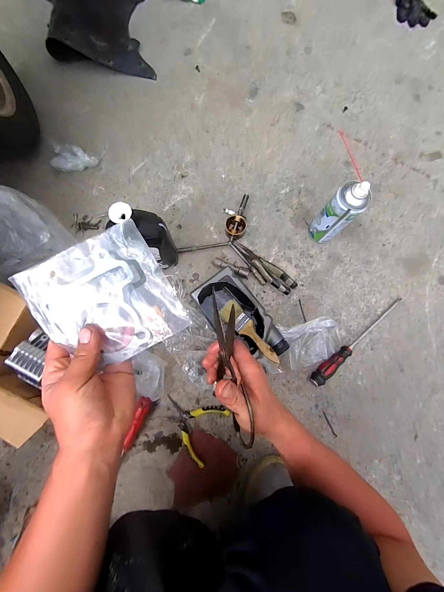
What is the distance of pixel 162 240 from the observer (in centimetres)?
44.4

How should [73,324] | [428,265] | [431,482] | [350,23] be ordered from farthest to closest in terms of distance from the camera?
[350,23] → [428,265] → [431,482] → [73,324]

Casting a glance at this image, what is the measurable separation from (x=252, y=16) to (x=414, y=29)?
20.28 inches

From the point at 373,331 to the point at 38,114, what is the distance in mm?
1040

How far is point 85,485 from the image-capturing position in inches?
9.03

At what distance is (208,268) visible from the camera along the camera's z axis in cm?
58.7

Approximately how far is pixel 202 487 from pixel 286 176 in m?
0.774

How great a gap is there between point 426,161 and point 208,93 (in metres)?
0.645

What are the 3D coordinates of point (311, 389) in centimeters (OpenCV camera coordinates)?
(20.6, 21.7, 54.4)

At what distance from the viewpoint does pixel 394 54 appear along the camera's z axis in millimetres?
733

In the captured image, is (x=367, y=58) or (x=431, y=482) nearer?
(x=431, y=482)

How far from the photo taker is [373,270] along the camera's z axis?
603 millimetres

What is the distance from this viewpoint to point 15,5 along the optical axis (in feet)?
2.378

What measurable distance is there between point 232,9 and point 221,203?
0.661m

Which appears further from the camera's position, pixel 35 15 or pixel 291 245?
pixel 35 15

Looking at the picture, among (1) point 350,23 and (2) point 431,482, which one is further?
(1) point 350,23

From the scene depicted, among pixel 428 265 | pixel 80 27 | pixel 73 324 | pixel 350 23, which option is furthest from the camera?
pixel 350 23

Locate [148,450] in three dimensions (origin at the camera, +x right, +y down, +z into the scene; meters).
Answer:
(-0.161, 0.338, 0.517)

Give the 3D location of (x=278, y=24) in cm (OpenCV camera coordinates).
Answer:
(17.4, -83.7, 72.6)

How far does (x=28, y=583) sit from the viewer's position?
0.210 meters

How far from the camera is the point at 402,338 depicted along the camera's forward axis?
1.862 feet

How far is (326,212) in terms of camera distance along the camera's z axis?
1.668 feet

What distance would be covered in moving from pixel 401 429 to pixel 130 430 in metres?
0.599
